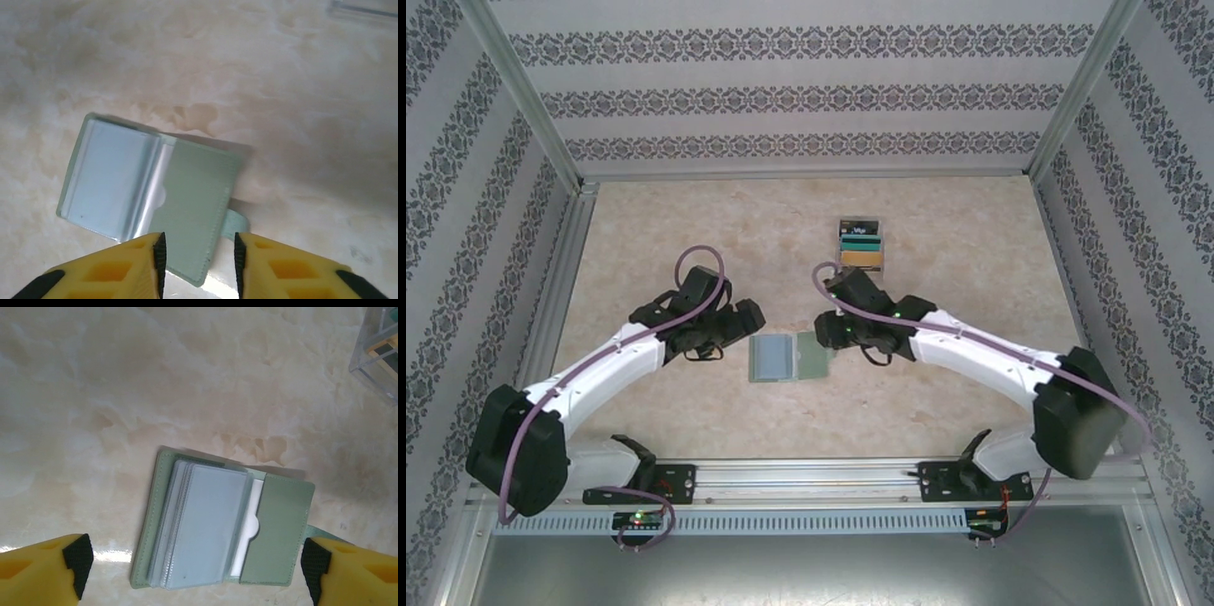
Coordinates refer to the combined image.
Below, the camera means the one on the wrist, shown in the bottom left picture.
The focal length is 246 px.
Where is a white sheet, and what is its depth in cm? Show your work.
Position in the image: (253, 519)
Edges: (237, 576), (262, 480)
Span in pixels = sqrt((262 - 237)^2 + (576 - 480)^2) = 99 px
True span ≈ 9.3 cm
Distance = focal length * true span / span in pixels = 246 * 9.3 / 99 = 23.1 cm
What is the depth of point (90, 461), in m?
0.16
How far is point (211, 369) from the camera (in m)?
0.19
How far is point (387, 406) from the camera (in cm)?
30.7
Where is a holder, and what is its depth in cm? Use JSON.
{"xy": [277, 534], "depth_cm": 23.9}
